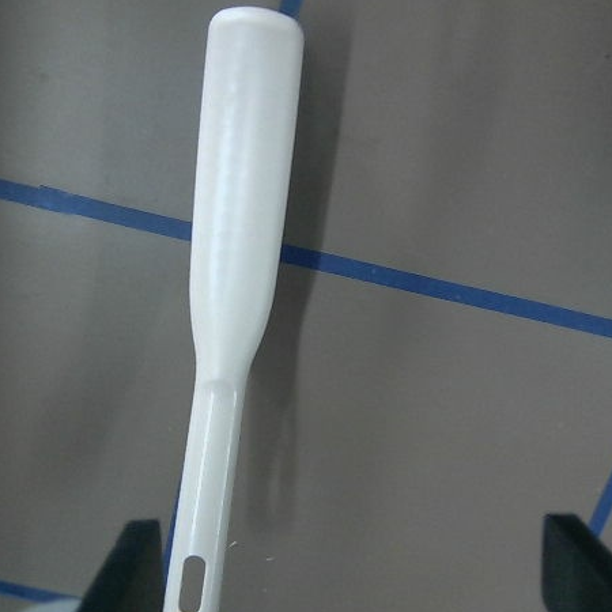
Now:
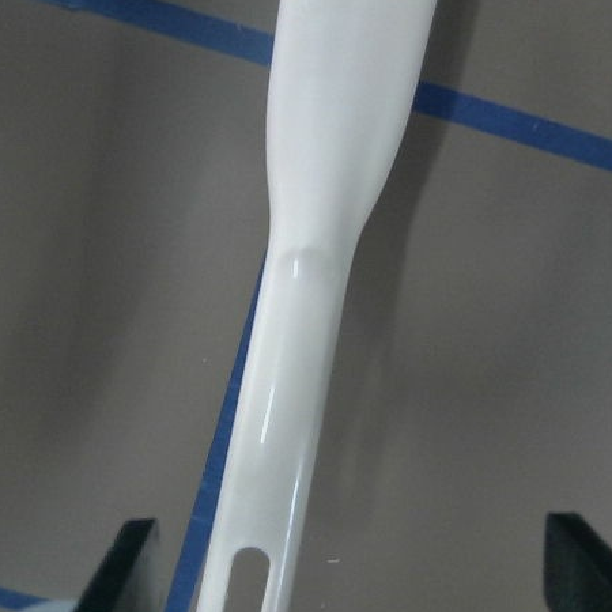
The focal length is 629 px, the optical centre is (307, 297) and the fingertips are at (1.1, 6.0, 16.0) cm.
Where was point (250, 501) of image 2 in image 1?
[191, 529]
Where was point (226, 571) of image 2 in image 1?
[180, 570]
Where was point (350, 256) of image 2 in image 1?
[245, 379]
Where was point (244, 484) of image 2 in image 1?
[187, 519]
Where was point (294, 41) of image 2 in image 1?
[202, 250]
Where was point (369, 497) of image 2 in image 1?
[289, 513]
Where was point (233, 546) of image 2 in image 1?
[183, 555]
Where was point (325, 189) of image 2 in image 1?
[226, 344]
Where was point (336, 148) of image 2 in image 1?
[231, 319]
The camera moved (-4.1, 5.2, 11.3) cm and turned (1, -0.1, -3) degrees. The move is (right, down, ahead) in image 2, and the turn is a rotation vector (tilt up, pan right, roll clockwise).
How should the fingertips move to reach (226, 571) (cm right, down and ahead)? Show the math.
Match in image 1: (180, 570)
Lens distortion: small
Corrected for the turn = (180, 570) rotated by (-1, 0.1, 3) degrees = (166, 576)
Shift in x = 166 − 226 = -60 px
Pixels from centre = 166 − 307 = -141 px
Depth = (focal length × move right − pixels from centre × move ahead) ÷ shift = (629 × (-4.1) − (-141) × 11.3) ÷ (-60) = (-2578.9 − (-1593.3)) ÷ (-60) = -985.6 ÷ (-60) = 16.4 cm
Right of the camera = (x − centre x) × depth ÷ focal length = (226 − 307) × 16.4 ÷ 629 = -2.1 cm
Down from the camera = (y − centre y) × depth ÷ focal length = (571 − 297) × 16.4 ÷ 629 = 7.1 cm
From the fingertips = (right, down, depth) − fingertips = (-2.1, 7.1, 16.4) − (1.1, 6.0, 16.0) = (-3.2, 1.1, 0.4) cm
Between the fingers? maybe
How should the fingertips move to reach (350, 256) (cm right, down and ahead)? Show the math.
Match in image 1: (245, 379)
Lens distortion: small
Corrected for the turn = (245, 379) rotated by (-1, 0.1, 3) degrees = (241, 387)
Shift in y = 387 − 256 = 131 px
Pixels from centre = 387 − 297 = 90 px
Depth = (focal length × move down − pixels from centre × move ahead) ÷ shift = (629 × 5.2 − 90 × 11.3) ÷ 131 = (3270.8 − 1017) ÷ 131 = 2253.8 ÷ 131 = 17.2 cm
Right of the camera = (x − centre x) × depth ÷ focal length = (350 − 307) × 17.2 ÷ 629 = 1.2 cm
Down from the camera = (y − centre y) × depth ÷ focal length = (256 − 297) × 17.2 ÷ 629 = -1.1 cm
From the fingertips = (right, down, depth) − fingertips = (1.2, -1.1, 17.2) − (1.1, 6.0, 16.0) = (0.1, -7.1, 1.2) cm
Between the fingers? no
